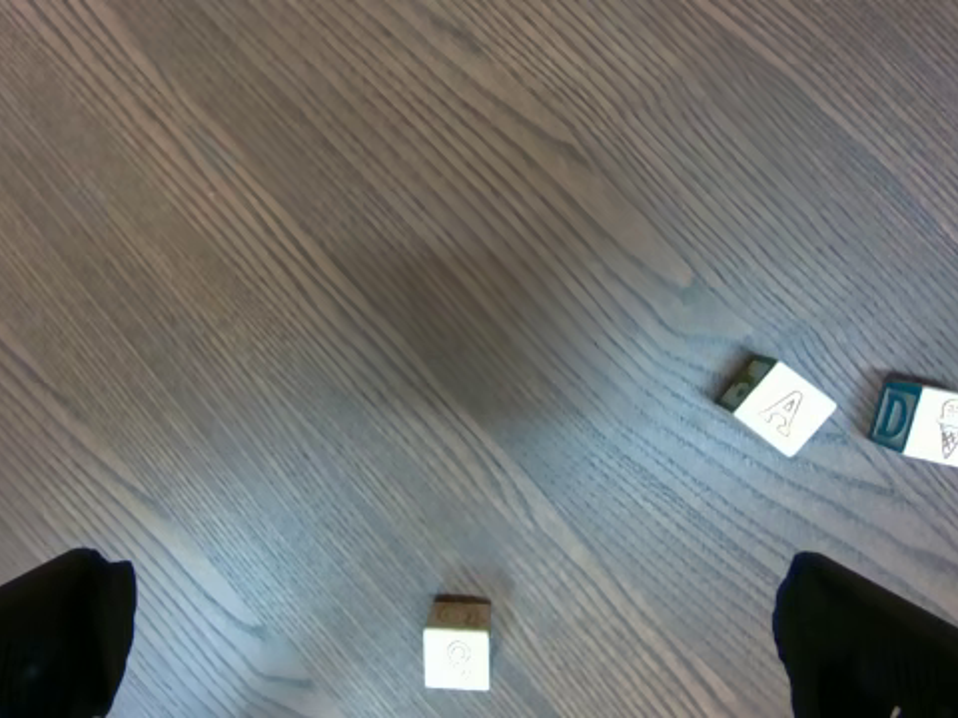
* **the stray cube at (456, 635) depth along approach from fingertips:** 143 mm
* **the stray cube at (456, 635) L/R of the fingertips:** right
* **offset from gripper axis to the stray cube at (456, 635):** right: 13 mm, down: 175 mm
